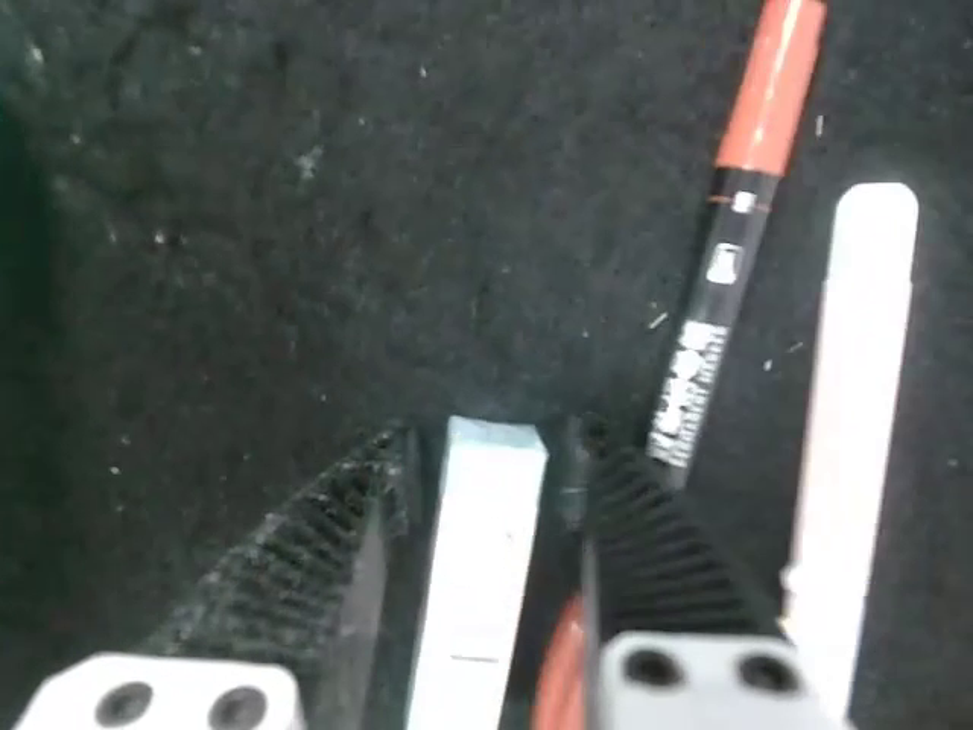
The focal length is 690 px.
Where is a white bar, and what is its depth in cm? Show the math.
Pixel: (862, 326)
Edges: (805, 442), (886, 453)
Size in pixels = √((886 - 805)² + (453 - 442)²) = 82 px
Real size ≈ 1.4 cm
Distance from the camera = focal length · real size / size in pixels = 690 · 1.4 / 82 = 11.8 cm
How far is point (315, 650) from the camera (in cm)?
8.3
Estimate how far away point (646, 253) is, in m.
0.121
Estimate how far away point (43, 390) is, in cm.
12.7
